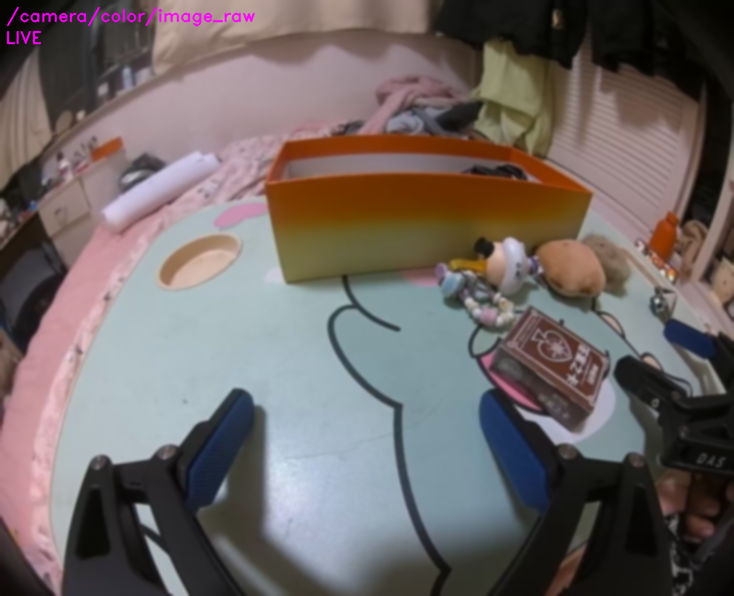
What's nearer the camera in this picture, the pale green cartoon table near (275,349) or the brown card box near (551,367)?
The brown card box.
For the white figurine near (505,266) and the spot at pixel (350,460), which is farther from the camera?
The white figurine near (505,266).
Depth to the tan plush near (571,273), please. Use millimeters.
150 mm.
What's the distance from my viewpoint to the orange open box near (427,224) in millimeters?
158 mm.
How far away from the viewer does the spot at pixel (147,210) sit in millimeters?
761 mm.
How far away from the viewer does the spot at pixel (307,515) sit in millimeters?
83 mm.
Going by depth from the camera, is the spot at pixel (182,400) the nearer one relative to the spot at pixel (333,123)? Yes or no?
Yes.
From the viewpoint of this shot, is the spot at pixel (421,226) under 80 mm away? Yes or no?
No.
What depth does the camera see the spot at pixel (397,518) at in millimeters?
82 mm.
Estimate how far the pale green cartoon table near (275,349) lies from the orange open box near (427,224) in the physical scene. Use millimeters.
110 mm.
